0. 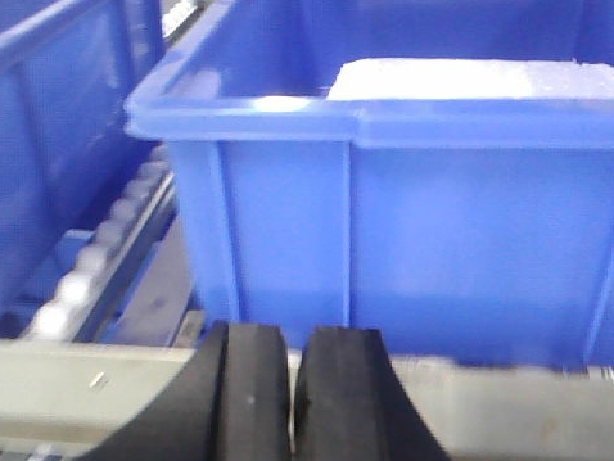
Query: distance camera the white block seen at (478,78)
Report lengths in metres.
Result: Approximately 0.585 m.
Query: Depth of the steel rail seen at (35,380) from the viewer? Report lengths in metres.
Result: Depth: 0.414 m.
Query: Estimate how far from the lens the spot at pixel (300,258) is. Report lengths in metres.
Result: Maybe 0.372 m.
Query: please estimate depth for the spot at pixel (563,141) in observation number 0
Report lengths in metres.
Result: Its depth is about 0.296 m.
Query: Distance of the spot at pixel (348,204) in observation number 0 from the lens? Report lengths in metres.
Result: About 0.346 m.
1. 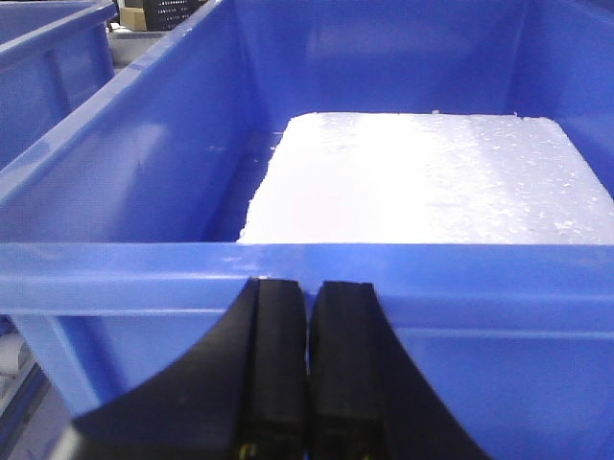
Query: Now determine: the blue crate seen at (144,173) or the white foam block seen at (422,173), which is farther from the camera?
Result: The farther one is the white foam block.
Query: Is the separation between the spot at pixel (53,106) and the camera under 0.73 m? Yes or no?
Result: Yes.
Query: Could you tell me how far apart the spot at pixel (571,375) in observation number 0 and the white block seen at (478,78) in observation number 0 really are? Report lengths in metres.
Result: Straight line: 0.295 m.
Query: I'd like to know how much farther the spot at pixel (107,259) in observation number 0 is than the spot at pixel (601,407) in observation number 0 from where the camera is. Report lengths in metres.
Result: 0.119 m.
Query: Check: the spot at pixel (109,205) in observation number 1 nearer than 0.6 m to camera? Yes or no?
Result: Yes.
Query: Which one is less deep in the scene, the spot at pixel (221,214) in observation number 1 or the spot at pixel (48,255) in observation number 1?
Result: The spot at pixel (48,255) in observation number 1 is closer to the camera.
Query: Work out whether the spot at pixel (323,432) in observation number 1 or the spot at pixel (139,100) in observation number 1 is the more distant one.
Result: Looks like the spot at pixel (139,100) in observation number 1.
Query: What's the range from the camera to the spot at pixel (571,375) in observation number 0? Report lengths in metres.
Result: Close to 0.394 m.
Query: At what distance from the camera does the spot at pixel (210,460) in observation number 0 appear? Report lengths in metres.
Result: Depth: 0.081 m.
